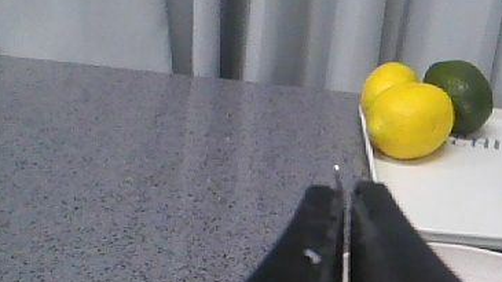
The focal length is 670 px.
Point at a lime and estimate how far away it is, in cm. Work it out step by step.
Location: (461, 80)
Edge pixels: (444, 61), (482, 126)
Apparent size = sqrt((482 - 444)^2 + (126 - 61)^2) = 75 px
True size: about 7.2 cm
Distance from the camera = focal length * true size / apparent size = 670 * 7.2 / 75 = 64.3 cm
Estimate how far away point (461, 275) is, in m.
0.389
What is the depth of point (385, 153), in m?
0.561
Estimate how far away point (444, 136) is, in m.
0.572
